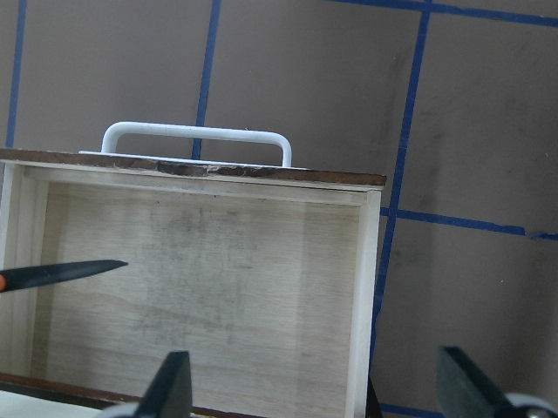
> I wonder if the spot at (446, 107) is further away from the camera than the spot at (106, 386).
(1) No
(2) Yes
2
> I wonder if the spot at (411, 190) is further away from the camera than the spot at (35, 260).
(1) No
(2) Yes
2
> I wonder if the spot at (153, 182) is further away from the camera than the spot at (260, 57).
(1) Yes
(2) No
2
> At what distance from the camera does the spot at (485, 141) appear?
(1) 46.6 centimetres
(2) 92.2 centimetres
1
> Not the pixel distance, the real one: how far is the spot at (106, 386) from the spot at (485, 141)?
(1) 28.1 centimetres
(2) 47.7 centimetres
2
